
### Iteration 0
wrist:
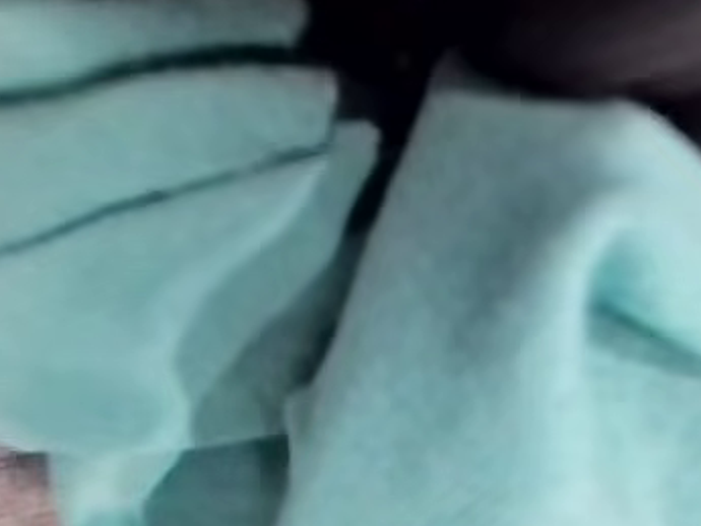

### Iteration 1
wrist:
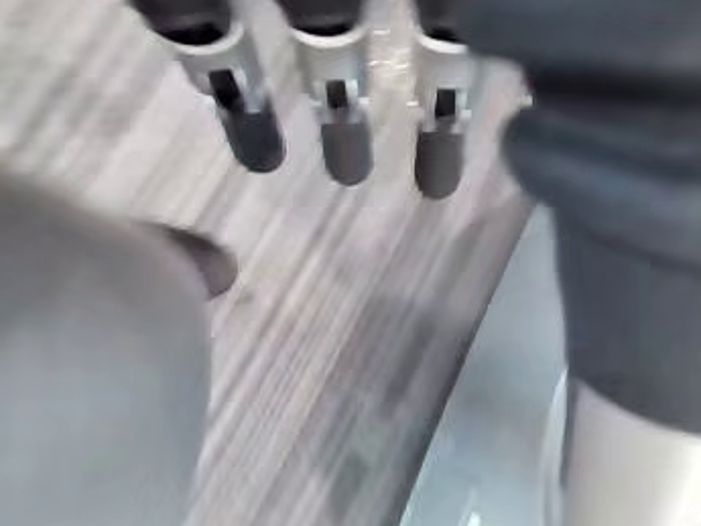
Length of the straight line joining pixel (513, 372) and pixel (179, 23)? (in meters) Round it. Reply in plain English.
The segment joining pixel (513, 372) and pixel (179, 23) has a length of 0.47 meters.
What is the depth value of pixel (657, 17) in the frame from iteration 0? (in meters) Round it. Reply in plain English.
Along the camera's viewing axis, pixel (657, 17) in the frame from iteration 0 is 0.05 meters out.
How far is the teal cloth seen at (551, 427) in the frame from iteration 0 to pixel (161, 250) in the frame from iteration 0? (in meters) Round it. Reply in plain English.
The distance from the teal cloth seen at (551, 427) in the frame from iteration 0 to pixel (161, 250) in the frame from iteration 0 is 0.04 meters.
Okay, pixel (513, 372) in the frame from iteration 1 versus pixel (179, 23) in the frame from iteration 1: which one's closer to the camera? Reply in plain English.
Depth-wise, of pixel (513, 372) in the frame from iteration 1 and pixel (179, 23) in the frame from iteration 1, the nearer is pixel (179, 23) in the frame from iteration 1.
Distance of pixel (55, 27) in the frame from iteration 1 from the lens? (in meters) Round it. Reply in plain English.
Relative to the camera, pixel (55, 27) in the frame from iteration 1 sits at a depth of 0.59 meters.
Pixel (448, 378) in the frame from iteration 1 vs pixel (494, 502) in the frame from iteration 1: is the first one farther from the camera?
Yes.
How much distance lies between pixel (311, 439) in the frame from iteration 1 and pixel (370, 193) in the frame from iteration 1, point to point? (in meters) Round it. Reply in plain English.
A string stretched from pixel (311, 439) in the frame from iteration 1 to pixel (370, 193) in the frame from iteration 1 would measure 0.27 meters.
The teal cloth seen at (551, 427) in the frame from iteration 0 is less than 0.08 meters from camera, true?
Yes.
